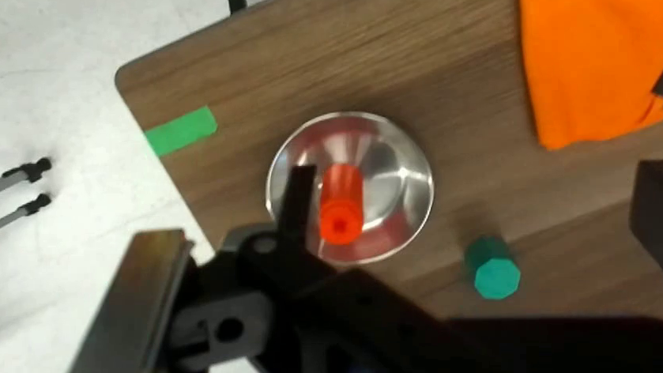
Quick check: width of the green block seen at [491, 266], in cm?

3.8 centimetres

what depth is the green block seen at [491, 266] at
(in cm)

48.6 centimetres

